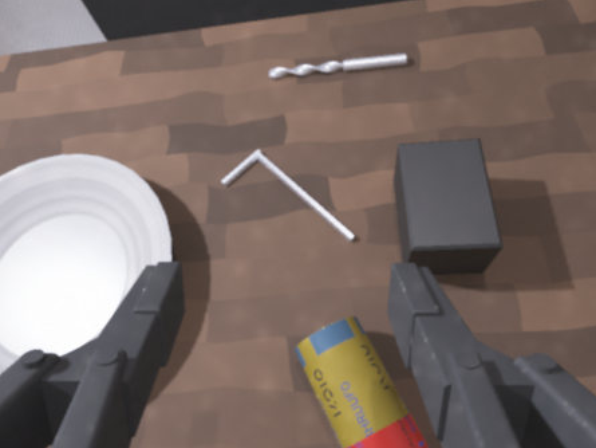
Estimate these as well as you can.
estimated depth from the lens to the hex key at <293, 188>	278 millimetres.
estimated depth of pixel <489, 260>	231 millimetres.
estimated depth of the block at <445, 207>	223 millimetres.
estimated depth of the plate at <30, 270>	276 millimetres.
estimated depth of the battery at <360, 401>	203 millimetres.
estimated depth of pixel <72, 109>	326 millimetres.
